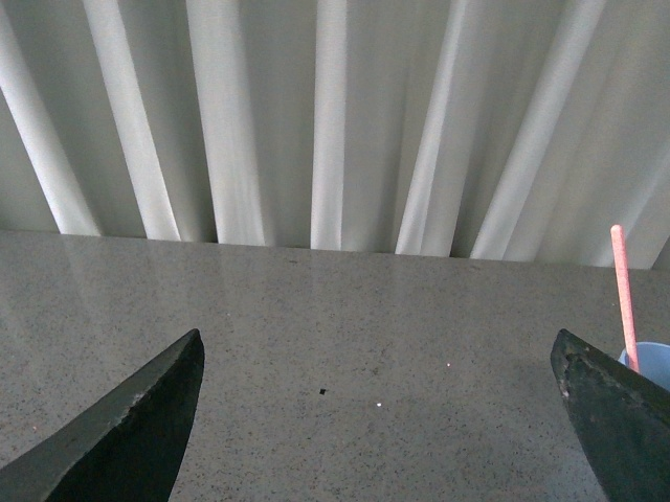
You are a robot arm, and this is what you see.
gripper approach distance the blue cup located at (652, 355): 19.0 centimetres
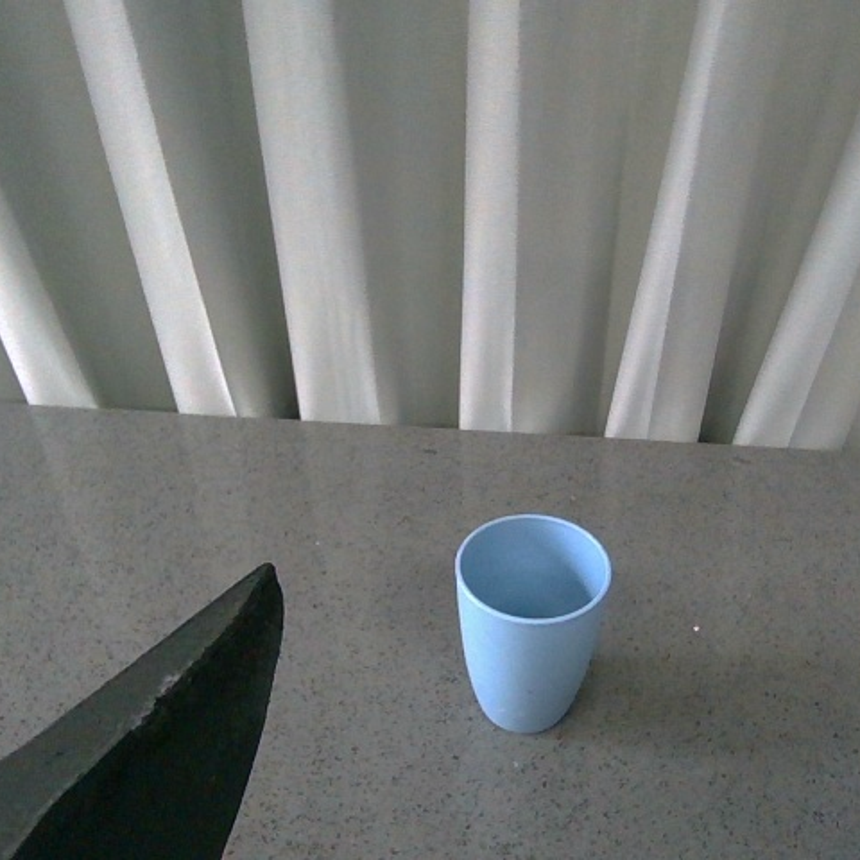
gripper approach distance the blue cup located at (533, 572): 23.9 centimetres
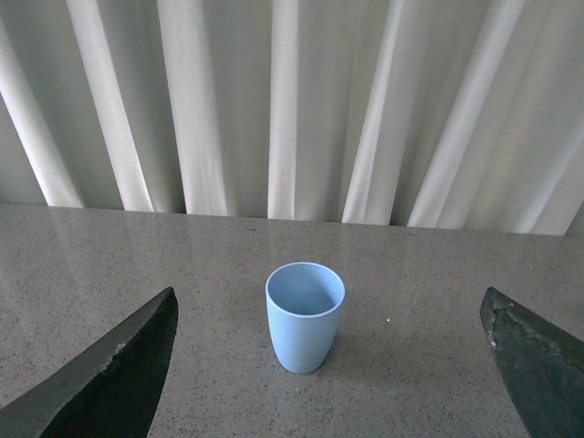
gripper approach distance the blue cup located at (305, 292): 23.9 centimetres
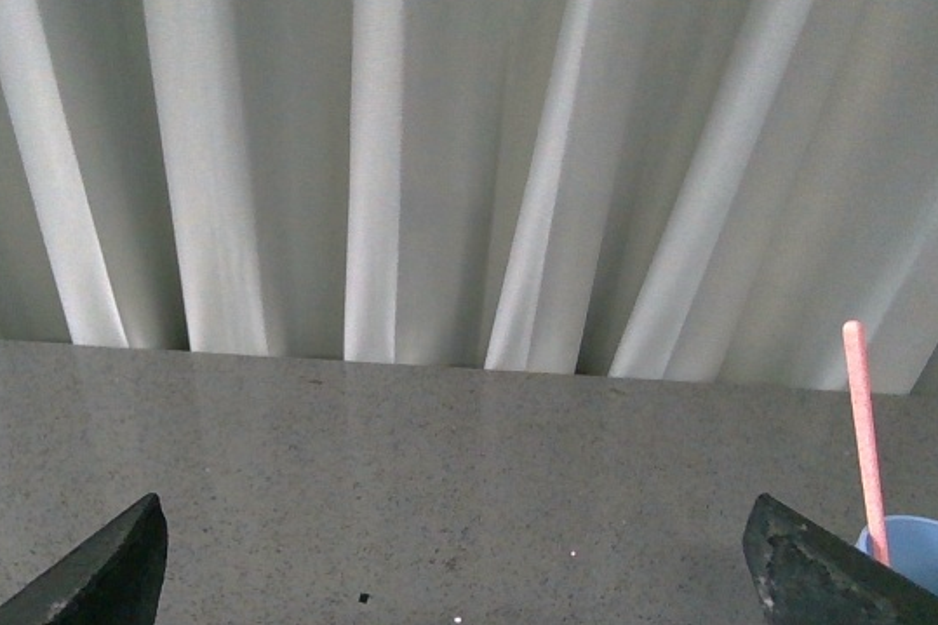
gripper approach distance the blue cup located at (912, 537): 19.0 centimetres
